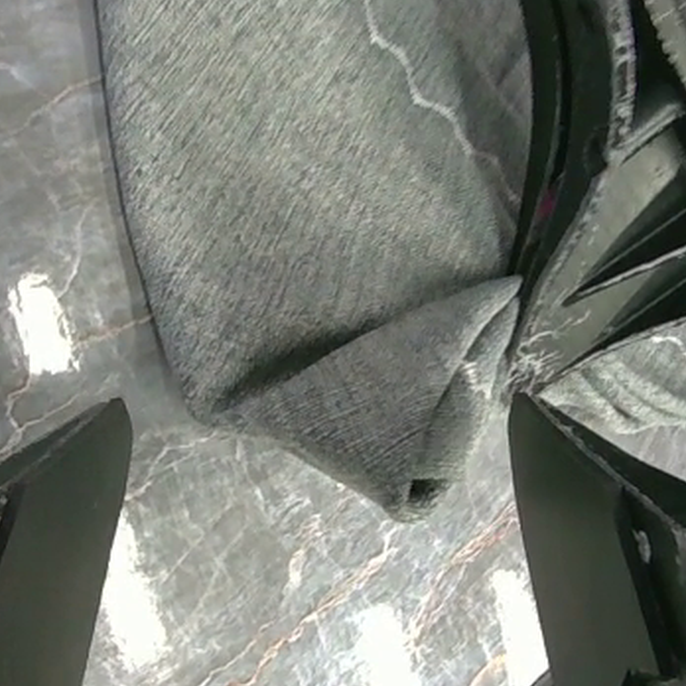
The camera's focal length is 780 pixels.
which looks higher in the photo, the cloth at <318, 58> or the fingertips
the cloth at <318, 58>
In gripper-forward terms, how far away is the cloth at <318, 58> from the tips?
around 3.6 inches
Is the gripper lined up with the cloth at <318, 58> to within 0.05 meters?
yep
